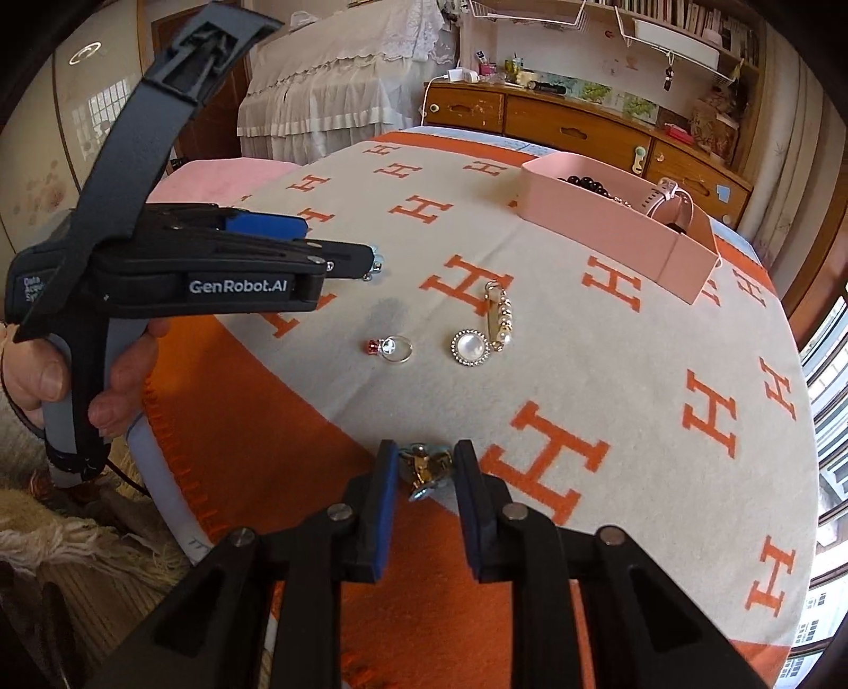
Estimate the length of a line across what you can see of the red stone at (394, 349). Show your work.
True size ≈ 2.4 cm
Edges: (364, 349), (412, 349)
Size in pixels = 412 - 364 = 48 px
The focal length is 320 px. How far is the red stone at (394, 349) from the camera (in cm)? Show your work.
Distance from the camera = focal length * true size / size in pixels = 320 * 2.4 / 48 = 16.0 cm
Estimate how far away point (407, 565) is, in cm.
10.2
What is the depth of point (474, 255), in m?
0.21
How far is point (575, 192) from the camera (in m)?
0.20
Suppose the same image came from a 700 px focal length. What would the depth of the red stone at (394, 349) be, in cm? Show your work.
Distance from the camera = focal length * true size / size in pixels = 700 * 2.4 / 48 = 35.0 cm
